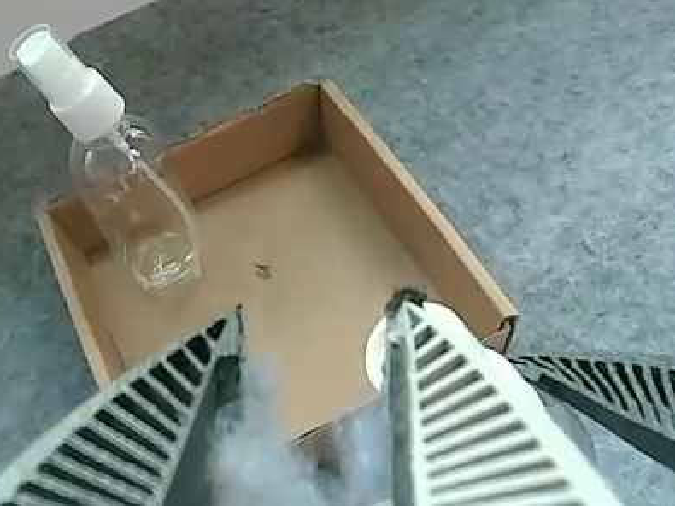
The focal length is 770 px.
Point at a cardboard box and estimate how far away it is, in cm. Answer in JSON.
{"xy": [306, 253], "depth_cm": 36.3}
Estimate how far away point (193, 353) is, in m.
0.13
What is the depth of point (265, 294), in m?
0.35
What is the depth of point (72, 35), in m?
0.48
